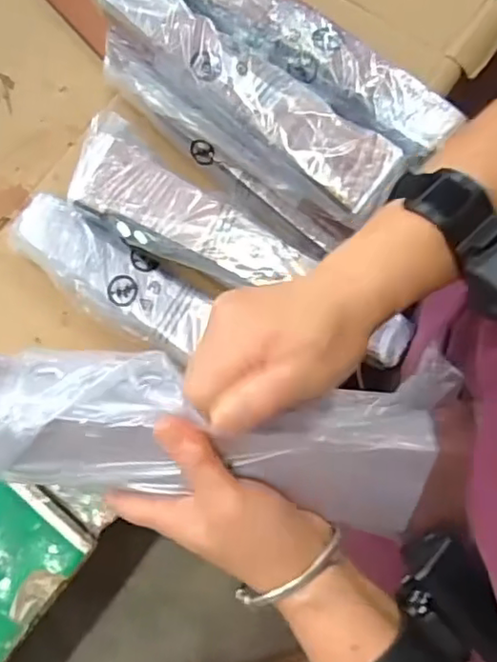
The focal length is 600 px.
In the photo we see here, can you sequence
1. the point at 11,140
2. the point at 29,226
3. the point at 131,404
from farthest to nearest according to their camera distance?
the point at 11,140, the point at 29,226, the point at 131,404

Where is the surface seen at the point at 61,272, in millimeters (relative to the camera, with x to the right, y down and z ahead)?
(-204, -66, 634)

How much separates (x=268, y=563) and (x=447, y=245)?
19.8cm

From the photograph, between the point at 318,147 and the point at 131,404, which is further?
the point at 318,147

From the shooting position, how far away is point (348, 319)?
33.4 centimetres

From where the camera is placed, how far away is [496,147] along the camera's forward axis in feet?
1.171

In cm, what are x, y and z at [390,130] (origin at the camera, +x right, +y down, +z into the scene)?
(13.8, -20.1, 58.7)

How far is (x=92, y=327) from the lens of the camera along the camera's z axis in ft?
2.136

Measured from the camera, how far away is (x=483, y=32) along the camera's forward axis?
2.597ft

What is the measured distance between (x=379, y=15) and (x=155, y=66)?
362 millimetres

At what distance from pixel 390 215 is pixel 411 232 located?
0.018 metres

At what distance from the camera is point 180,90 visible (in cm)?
60.9

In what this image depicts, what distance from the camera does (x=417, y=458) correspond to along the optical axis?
348mm

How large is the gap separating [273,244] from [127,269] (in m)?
0.159

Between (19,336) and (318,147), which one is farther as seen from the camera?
(19,336)

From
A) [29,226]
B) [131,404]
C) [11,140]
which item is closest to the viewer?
[131,404]

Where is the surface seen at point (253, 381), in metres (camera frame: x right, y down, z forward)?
(0.001, 0.022, 0.307)

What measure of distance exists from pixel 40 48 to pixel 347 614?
71.7 cm

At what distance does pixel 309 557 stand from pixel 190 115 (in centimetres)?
45.2

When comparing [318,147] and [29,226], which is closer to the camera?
[318,147]

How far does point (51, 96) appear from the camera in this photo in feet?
2.371

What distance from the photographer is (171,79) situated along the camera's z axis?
0.605 meters

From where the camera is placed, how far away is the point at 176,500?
36.2 centimetres
